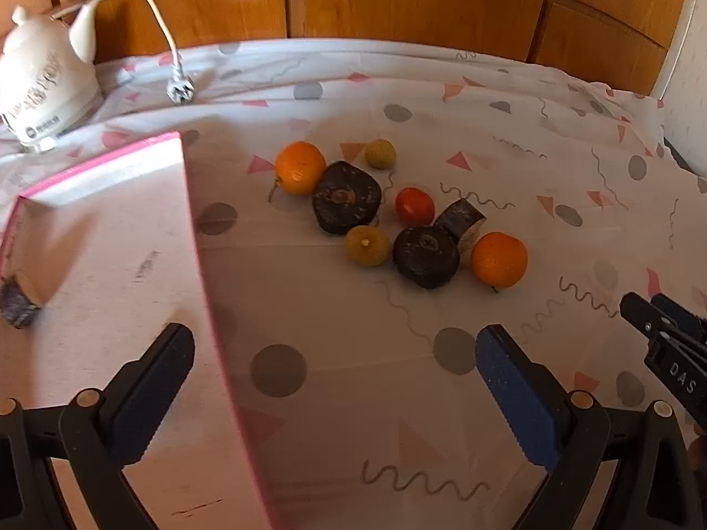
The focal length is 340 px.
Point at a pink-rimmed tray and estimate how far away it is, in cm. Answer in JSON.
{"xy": [117, 238], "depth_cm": 22.2}
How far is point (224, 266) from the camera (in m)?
0.214
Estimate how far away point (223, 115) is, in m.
0.320
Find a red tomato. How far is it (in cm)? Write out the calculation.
Location: (414, 206)
Endpoints: (394, 208), (433, 204)
Apparent size = √((433 − 394)² + (208 − 204)²) = 39 px
True size ≈ 2.9 cm
Depth = focal length × true size ÷ apparent size = 340 × 2.9 ÷ 39 = 25.3 cm
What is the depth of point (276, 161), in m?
0.247
